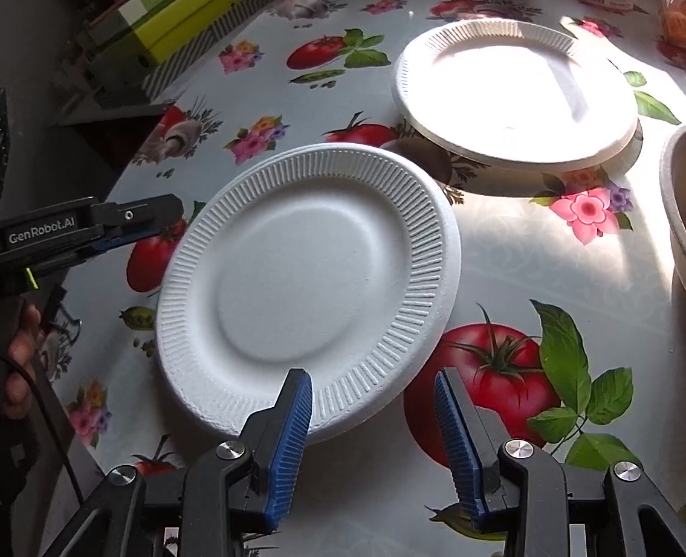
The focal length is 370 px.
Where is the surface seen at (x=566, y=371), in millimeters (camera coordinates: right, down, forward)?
(97, 41, 137)

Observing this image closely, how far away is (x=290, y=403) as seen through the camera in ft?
0.328

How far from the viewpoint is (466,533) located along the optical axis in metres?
0.120

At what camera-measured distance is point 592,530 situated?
56 mm

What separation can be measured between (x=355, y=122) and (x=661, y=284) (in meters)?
0.224

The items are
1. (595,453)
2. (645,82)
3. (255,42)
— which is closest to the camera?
(595,453)

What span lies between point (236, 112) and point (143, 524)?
343 mm

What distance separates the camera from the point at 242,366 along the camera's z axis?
0.597ft

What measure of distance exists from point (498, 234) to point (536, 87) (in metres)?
0.135

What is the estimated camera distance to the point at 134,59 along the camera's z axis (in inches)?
16.92

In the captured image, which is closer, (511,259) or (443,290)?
(443,290)

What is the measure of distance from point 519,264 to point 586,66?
0.618ft

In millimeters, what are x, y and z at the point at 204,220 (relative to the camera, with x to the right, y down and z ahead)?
(-89, -37, 226)

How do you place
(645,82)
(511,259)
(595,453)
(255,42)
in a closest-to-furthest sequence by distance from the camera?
(595,453) → (511,259) → (645,82) → (255,42)

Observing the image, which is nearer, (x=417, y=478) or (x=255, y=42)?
(x=417, y=478)

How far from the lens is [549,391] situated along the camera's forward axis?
0.136m

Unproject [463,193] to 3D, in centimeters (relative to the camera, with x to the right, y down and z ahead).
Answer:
(6.7, -4.8, 19.6)

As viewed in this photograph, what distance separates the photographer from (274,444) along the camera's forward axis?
83mm

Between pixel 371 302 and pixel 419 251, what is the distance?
3.3 cm

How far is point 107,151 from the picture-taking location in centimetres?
91.6

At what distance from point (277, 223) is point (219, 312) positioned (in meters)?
0.063

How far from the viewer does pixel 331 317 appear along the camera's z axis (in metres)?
0.178

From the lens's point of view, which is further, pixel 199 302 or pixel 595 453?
pixel 199 302
